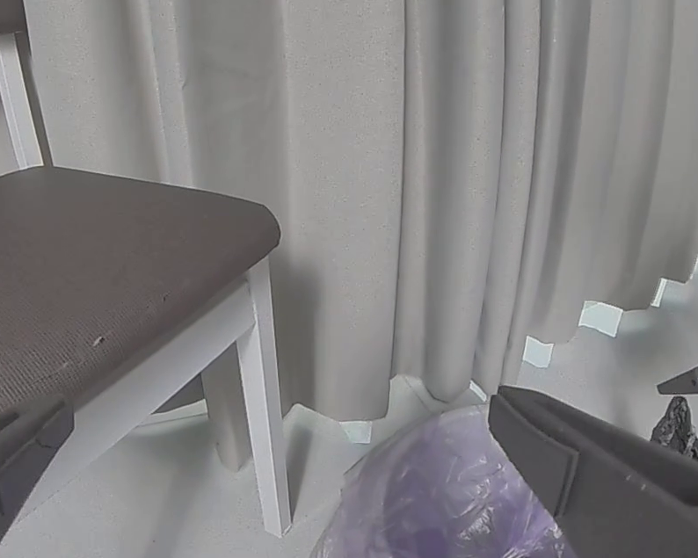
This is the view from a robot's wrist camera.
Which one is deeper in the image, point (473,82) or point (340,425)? Point (340,425).
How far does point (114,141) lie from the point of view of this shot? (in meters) Approximately 0.441 m.
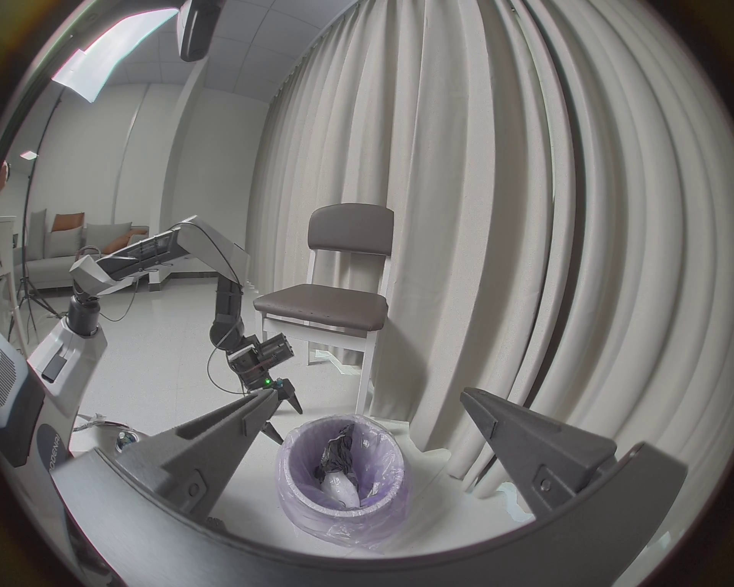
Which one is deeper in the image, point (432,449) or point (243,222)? Point (243,222).
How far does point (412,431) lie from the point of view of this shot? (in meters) Approximately 0.580 m.
